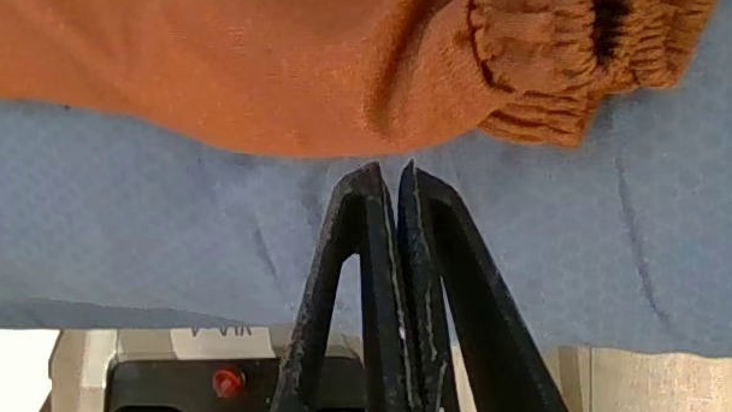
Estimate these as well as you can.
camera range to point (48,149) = 0.33 meters.
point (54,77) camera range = 0.29 meters.
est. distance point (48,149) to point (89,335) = 0.48 meters.
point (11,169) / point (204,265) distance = 0.10 meters.
